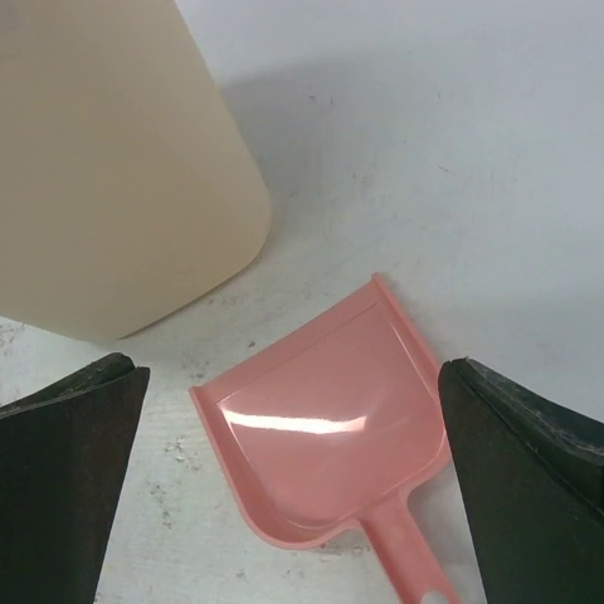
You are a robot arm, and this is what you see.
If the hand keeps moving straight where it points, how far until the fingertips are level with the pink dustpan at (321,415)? 8.3 cm.
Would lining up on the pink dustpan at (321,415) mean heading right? Yes.
